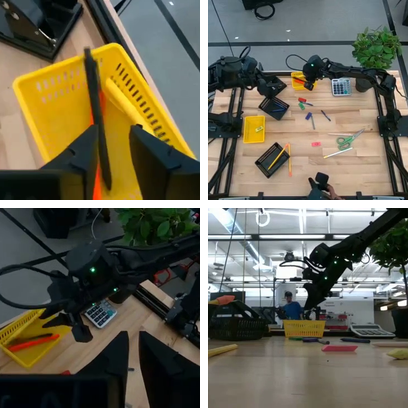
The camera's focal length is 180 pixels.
<question>How far is it, along the gripper's heading, from the fingertips to the red pen at [34, 342]?</question>
<answer>32.2 centimeters</answer>
<question>What planar move lines the claw up with the red pen at [34, 342], no forward motion?</question>
<answer>left 23.6 centimeters; down 19.1 centimeters</answer>
